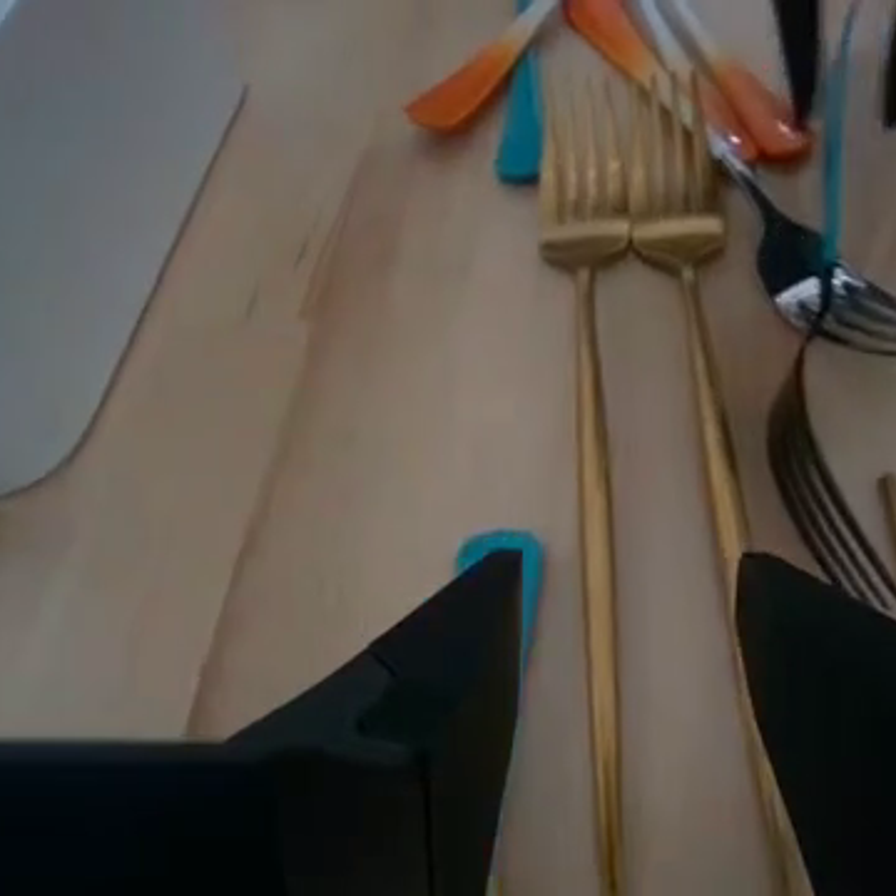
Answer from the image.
1. A curtain is lowered over the photo from its top edge. Which of the gold handle near (593, 414) or the gold fork near (581, 163) gets covered first?
(A) the gold handle
(B) the gold fork
B
2. Which side of the photo, bottom or top, should a crop start from so that the gold fork near (581, 163) disappears before the gold handle near (593, 414)?
(A) bottom
(B) top
B
